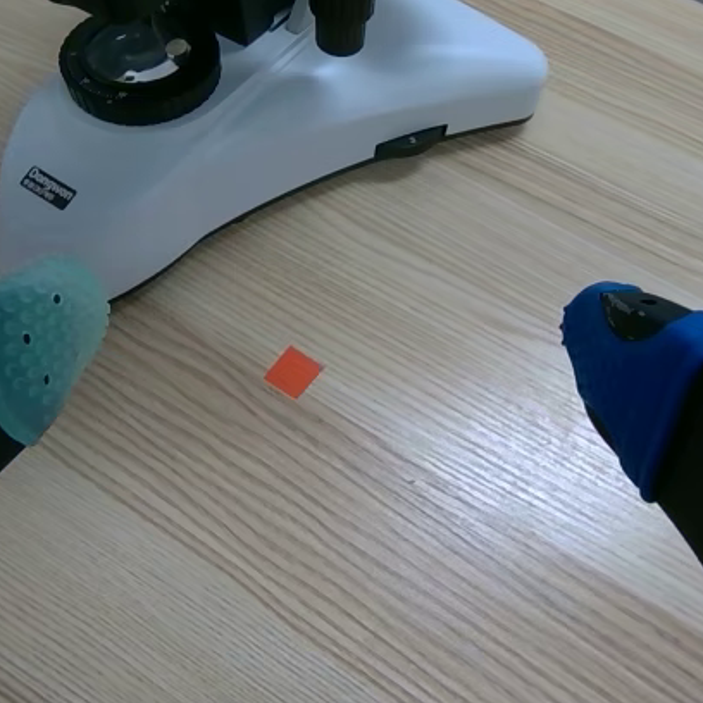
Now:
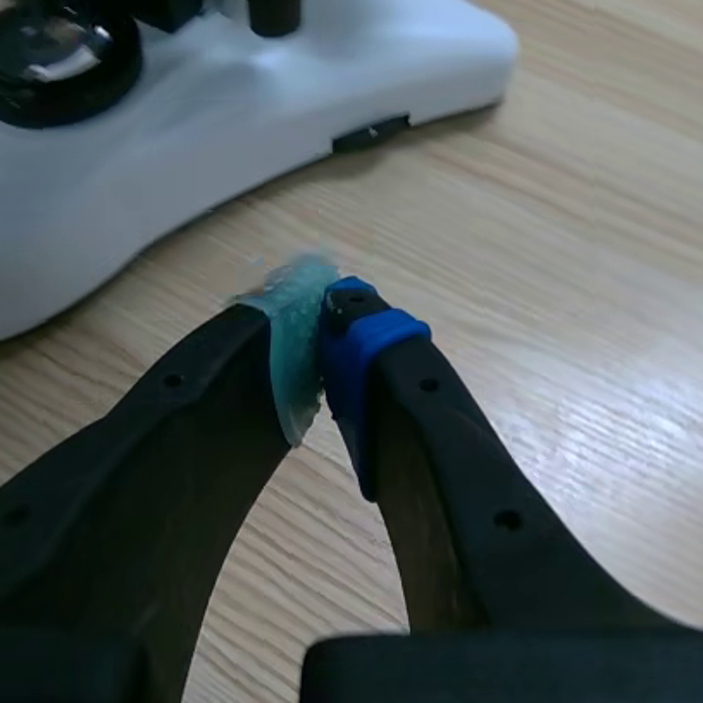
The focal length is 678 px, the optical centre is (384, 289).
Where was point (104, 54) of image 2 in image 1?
[182, 61]
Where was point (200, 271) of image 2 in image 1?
[254, 259]
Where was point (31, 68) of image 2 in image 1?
[128, 73]
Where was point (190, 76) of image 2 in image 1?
[259, 85]
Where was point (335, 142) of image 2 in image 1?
[377, 147]
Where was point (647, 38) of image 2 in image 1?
[663, 66]
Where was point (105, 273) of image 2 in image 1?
[173, 256]
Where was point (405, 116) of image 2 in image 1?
[443, 127]
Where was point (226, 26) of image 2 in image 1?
[292, 41]
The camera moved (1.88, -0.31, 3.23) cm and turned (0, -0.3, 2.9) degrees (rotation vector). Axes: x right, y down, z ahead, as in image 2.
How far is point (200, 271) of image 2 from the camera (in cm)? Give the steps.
Match in image 1: (254, 259)
Lens distortion: small
Without the rotation = (254, 259) rotated by (0, 0.3, -2.9) degrees = (256, 266)
Parallax in x = 256 − 200 = 56 px
Pixels from centre = 256 − 384 = -128 px
Depth = (focal length × move right − pixels from centre × move ahead) / parallax = (678 × 1.88 − (-128) × 3.23) / 56 = (1274.64 − (-413.44)) / 56 = 1688.08 / 56 = 30.1 cm
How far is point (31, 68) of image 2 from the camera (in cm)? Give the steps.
Match in image 1: (128, 73)
Lens distortion: small
Without the rotation = (128, 73) rotated by (0, 0.3, -2.9) degrees = (121, 87)
Parallax in x = 121 − 31 = 90 px
Pixels from centre = 121 − 384 = -263 px
Depth = (focal length × move right − pixels from centre × move ahead) / parallax = (678 × 1.88 − (-263) × 3.23) / 90 = (1274.64 − (-849.49)) / 90 = 2124.13 / 90 = 23.6 cm
